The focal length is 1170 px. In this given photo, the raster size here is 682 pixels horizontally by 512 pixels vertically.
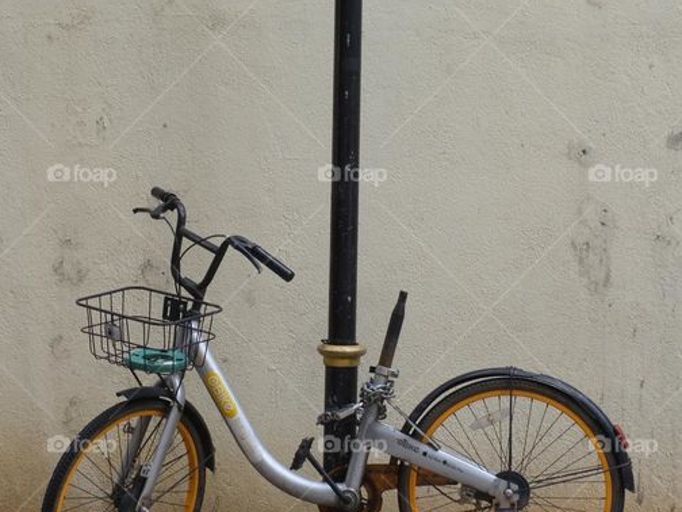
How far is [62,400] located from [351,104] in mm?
1464

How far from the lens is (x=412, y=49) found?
4.18 metres

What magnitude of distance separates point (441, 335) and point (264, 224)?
0.74 m

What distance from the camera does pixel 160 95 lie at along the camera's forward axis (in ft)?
13.6

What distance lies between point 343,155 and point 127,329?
883mm

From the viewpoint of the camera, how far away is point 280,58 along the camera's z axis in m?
4.17

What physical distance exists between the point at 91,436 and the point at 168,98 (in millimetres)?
1288

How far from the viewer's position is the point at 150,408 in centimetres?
365

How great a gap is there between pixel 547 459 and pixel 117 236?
169cm

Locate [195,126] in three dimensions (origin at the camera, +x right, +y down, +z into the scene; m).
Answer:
(-0.52, -0.46, 4.15)

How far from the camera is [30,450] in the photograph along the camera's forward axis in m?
4.13

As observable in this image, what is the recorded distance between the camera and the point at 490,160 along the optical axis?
4.16 m

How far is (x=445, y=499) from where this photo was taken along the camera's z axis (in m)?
3.90

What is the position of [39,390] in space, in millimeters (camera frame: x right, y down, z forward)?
(-1064, 476, 4135)

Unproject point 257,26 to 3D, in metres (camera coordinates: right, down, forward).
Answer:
(-0.30, -0.82, 4.17)

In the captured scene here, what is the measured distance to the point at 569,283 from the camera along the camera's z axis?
4151mm

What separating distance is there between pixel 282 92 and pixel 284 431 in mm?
1194

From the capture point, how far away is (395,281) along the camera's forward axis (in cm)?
415
